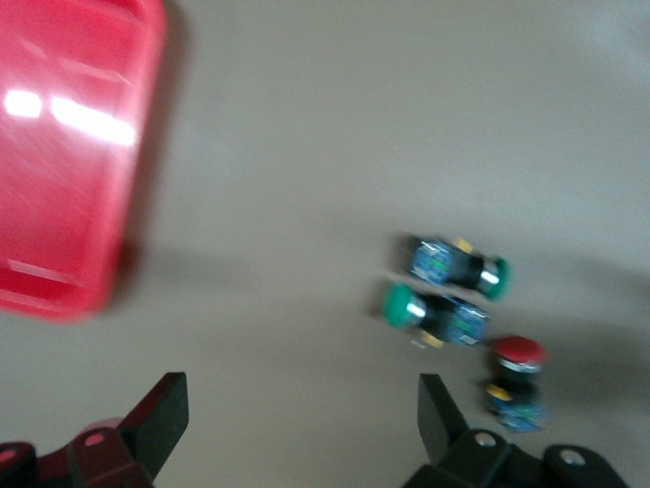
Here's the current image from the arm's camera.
Along the hand's own axes, what displacement gets it to the red tray at [79, 60] (inches)? Round it.
7 inches to the left; 8 inches up; 6 inches forward
